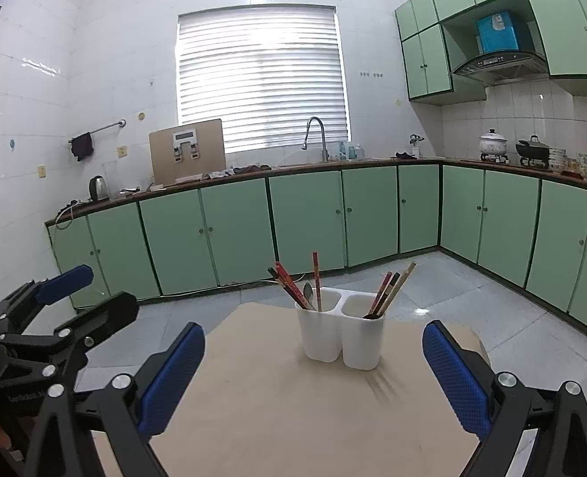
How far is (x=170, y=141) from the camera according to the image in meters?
1.689

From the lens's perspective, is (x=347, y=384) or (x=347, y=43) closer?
(x=347, y=384)

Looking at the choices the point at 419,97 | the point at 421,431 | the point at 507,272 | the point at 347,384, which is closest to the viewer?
the point at 421,431

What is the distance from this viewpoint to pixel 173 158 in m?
1.725

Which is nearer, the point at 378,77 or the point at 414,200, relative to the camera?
the point at 414,200

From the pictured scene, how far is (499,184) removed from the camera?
1.330 m

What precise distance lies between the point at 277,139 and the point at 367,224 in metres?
1.012

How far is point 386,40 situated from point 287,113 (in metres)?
1.307

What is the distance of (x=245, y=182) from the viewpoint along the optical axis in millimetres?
1660

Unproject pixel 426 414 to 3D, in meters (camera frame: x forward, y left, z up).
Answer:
(0.307, -0.194, -0.262)

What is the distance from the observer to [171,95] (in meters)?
1.853

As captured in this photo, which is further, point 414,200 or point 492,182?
point 414,200

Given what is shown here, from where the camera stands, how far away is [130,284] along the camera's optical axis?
5.528 feet

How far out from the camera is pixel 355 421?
0.326 m

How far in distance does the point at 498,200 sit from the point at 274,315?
1.594 meters

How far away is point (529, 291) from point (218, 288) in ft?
6.769

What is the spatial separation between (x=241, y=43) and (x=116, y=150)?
138.5 centimetres

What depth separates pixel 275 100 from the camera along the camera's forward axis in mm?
2053

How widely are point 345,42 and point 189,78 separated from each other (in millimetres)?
1416

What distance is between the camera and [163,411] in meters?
0.073

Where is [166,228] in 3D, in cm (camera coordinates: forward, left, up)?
(164.0, 82.9, 6.7)

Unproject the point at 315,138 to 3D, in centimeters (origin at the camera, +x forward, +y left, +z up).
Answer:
(218.1, -17.5, 84.7)

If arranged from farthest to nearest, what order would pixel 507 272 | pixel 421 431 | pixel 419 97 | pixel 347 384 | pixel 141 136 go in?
pixel 419 97
pixel 141 136
pixel 507 272
pixel 347 384
pixel 421 431
